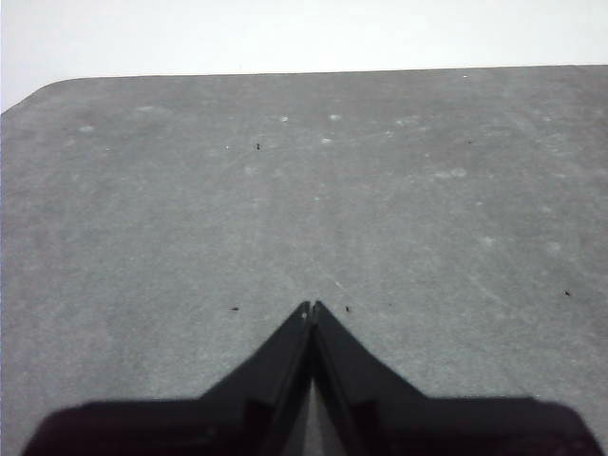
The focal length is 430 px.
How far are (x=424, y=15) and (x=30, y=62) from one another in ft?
1.962

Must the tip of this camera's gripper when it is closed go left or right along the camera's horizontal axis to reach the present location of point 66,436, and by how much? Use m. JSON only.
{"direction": "left", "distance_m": 0.029}

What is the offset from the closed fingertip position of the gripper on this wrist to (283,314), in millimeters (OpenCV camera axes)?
(-17, 28, 139)

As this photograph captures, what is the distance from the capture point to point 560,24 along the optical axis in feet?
2.154

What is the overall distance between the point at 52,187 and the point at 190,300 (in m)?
0.217

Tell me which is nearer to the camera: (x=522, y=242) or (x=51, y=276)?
(x=51, y=276)

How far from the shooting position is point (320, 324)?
114mm

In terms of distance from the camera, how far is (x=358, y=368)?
9.0cm

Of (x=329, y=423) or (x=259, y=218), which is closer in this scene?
(x=329, y=423)

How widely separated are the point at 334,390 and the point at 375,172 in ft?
1.148

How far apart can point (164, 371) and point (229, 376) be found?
172 mm

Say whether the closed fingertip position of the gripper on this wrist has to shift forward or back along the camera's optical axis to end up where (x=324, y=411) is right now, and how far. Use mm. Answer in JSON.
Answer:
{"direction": "back", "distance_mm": 27}

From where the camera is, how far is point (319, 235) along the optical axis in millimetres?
340

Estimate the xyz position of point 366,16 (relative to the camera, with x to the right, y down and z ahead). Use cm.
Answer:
(8.2, -31.4, 64.1)

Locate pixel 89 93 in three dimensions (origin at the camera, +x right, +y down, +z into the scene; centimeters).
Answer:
(-31.5, -19.2, 61.7)

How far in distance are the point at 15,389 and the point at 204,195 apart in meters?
0.207

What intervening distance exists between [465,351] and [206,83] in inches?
21.77

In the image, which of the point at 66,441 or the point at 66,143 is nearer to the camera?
the point at 66,441

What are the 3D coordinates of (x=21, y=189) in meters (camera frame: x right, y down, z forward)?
(-0.268, -0.036, 0.401)

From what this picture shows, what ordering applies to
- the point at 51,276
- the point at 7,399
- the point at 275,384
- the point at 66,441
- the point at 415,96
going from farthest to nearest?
the point at 415,96 > the point at 51,276 > the point at 7,399 > the point at 275,384 > the point at 66,441

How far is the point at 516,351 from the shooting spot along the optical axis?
0.247 m

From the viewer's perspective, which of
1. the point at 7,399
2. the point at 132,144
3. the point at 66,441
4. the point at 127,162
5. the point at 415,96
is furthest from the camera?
the point at 415,96

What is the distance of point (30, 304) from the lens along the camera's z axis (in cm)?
28.2

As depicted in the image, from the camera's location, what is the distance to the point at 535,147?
0.459m

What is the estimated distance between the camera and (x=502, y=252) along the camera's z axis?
319mm

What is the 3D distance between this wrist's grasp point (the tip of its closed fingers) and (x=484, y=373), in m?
0.149

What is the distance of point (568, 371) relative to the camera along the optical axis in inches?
9.28
